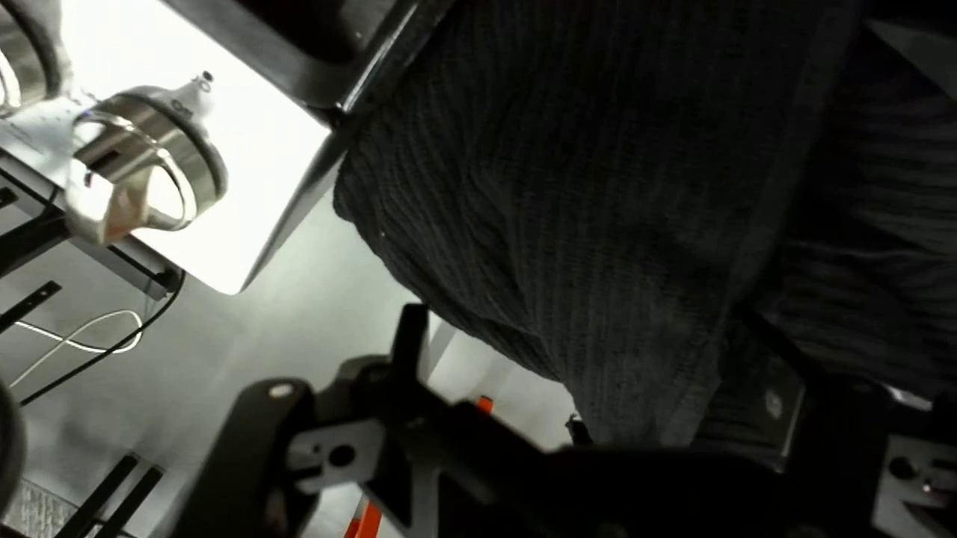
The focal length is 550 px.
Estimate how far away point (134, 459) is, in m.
2.054
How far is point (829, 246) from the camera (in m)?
0.164
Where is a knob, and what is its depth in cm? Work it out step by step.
Position in the image: (147, 152)
Opposite edges: (127, 91), (156, 229)
Size in the image = √((156 − 127)² + (229 − 91)²) = 141 px
Physical size ≈ 5.1 cm
Distance from the camera = focal length × physical size ÷ size in the image = 550 × 5.1 ÷ 141 = 19.9 cm
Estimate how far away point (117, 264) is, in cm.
146.0
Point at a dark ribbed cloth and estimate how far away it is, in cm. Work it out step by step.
Position in the image: (573, 167)
Opposite edges: (403, 83), (778, 243)
Size in the image = √((778 − 403)² + (243 − 83)²) = 408 px
Physical size ≈ 13.1 cm
Distance from the camera = focal length × physical size ÷ size in the image = 550 × 13.1 ÷ 408 = 17.7 cm
